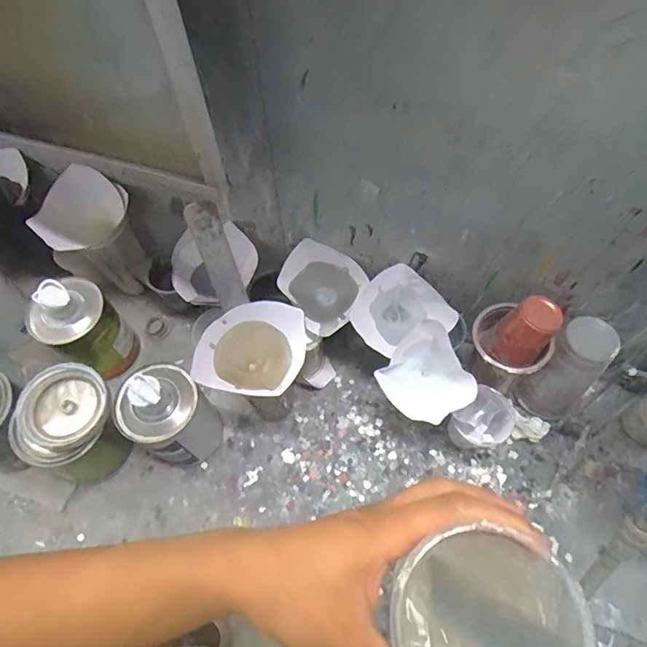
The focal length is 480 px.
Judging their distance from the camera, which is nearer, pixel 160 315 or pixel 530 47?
pixel 530 47

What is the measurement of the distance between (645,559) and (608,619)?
3.48 inches

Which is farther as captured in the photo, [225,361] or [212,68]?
[225,361]

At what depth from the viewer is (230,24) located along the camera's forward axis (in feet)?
1.324

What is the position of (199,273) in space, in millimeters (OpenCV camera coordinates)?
(-179, -72, 693)

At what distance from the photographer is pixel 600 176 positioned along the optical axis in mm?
426

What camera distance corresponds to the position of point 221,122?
1.655 feet

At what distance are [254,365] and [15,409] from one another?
0.280 m

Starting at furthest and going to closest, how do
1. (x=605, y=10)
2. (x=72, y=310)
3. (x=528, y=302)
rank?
1. (x=72, y=310)
2. (x=528, y=302)
3. (x=605, y=10)

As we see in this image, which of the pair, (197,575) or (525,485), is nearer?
(197,575)

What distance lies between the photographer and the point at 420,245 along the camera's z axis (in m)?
0.588

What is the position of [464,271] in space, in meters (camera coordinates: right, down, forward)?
(0.177, -0.065, 0.601)

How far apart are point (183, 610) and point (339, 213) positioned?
0.444 meters

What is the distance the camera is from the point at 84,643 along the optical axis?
0.260m

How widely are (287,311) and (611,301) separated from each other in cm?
38.2

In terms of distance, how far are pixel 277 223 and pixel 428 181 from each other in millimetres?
220

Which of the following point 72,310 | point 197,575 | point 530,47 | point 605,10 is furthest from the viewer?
point 72,310

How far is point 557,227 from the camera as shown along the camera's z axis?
490 millimetres

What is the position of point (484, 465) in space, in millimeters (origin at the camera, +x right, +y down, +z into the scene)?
(221, 196, 659)

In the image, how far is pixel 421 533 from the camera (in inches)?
9.74

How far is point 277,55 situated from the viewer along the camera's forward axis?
426mm

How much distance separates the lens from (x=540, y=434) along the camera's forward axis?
2.155 feet

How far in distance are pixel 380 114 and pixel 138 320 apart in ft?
1.670
